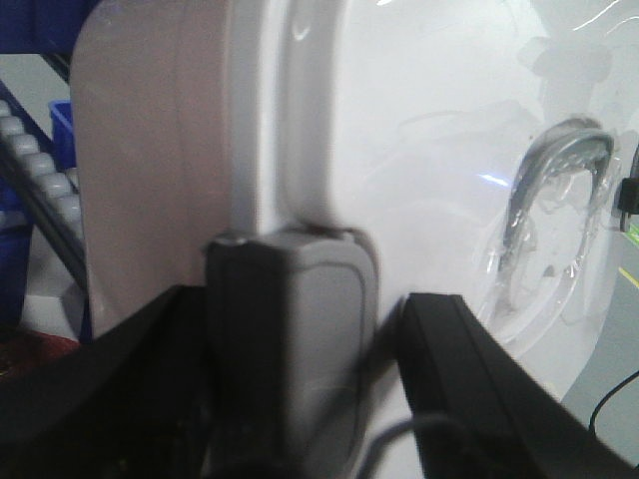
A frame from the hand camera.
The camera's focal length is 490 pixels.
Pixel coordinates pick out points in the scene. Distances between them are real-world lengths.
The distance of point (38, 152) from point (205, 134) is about 17.8 inches.
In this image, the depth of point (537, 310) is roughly 8.5 inches.
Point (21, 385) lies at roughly 2.7 inches from the camera.
